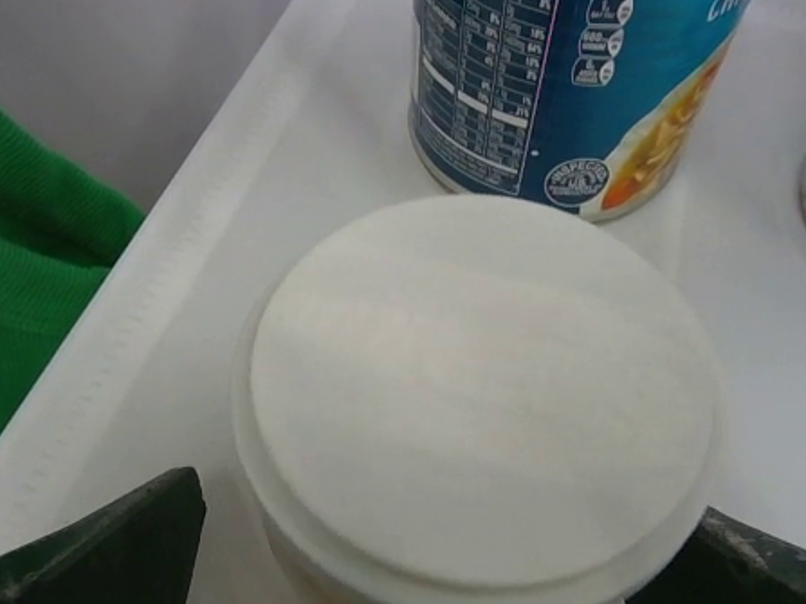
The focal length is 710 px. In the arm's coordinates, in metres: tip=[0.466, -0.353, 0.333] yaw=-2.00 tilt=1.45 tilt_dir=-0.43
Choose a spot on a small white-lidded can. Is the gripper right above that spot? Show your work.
Small white-lidded can: at (476, 392)
Spot straight below the gripper: (402, 480)
Error right in the image: about 0.009 m
Error up in the image: about -0.017 m (measured parallel to the ground, though from here the point appears above the landing spot)
Image right, in the arm's axes = (cos(yaw), sin(yaw)) = (cos(-2.00), sin(-2.00)) = (-0.416, -0.909)
Image up, in the arm's axes = (-sin(yaw), cos(yaw)) = (0.909, -0.416)
Move = error right * image right + error up * image up = 0.009 * (-0.416, -0.909) + (-0.017) * (0.909, -0.416) = (-0.019, -0.001) m
Target = tip + move = (0.466, -0.353) + (-0.019, -0.001) = (0.447, -0.354) m
Distance to move = sqrt((-0.019)^2 + (-0.001)^2) = 0.019 m
Lined up (within 0.02 m)? 0.019 < 0.02, so yes
